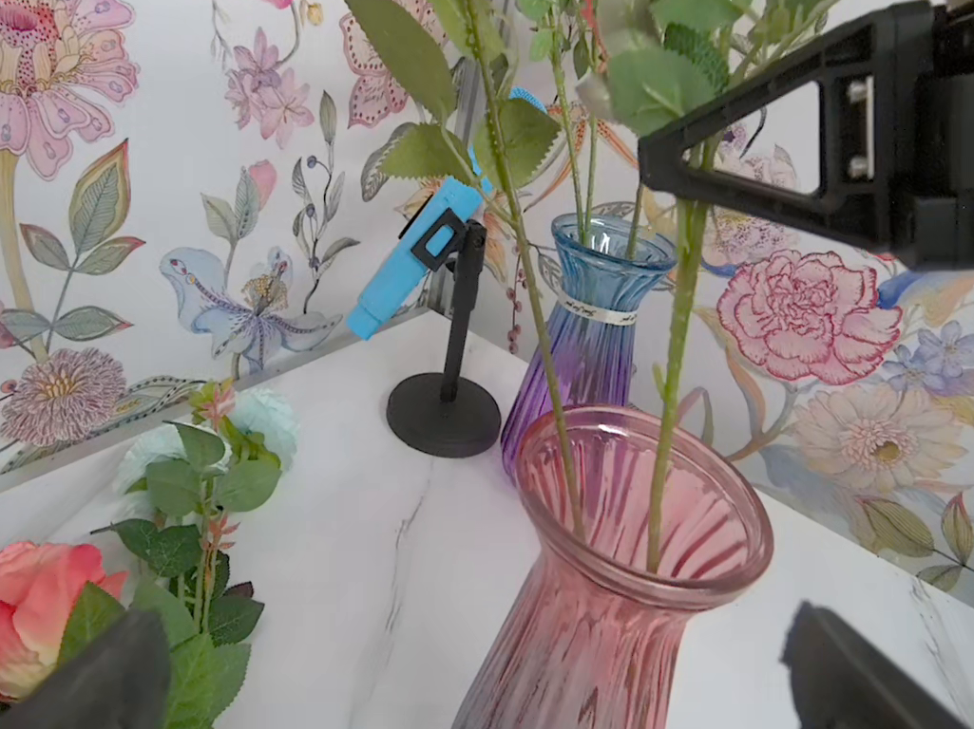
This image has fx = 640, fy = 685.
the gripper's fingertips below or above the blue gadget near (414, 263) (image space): below
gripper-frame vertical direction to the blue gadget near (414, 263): down
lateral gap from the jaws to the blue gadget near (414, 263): 5.2 cm left
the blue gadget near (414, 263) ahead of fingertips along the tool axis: 40.5 cm
